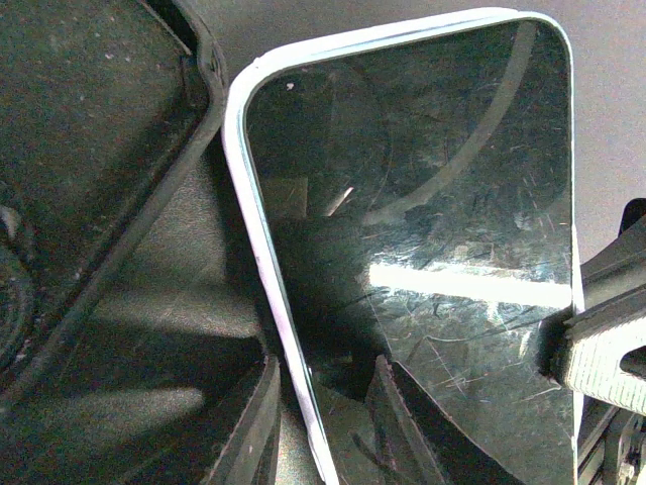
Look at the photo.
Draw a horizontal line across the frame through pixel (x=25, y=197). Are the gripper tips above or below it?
below
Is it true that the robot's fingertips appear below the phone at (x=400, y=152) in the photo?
yes
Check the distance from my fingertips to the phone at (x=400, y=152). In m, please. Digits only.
0.056
